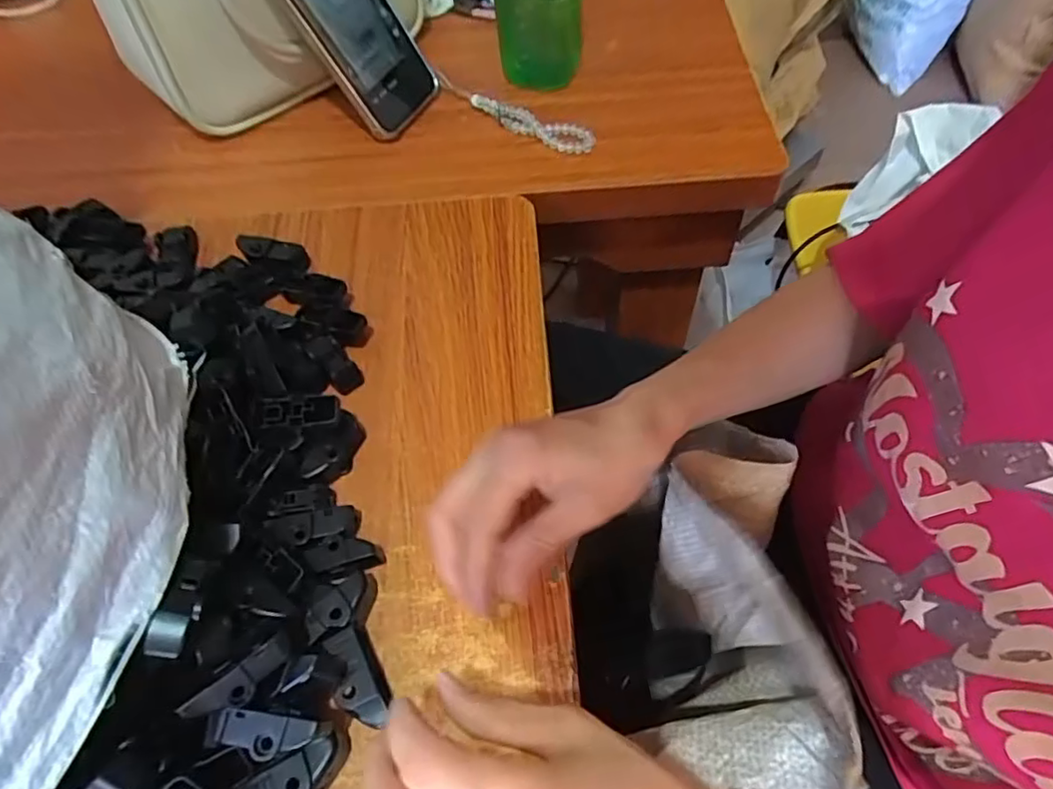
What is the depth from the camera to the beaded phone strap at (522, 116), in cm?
49.5
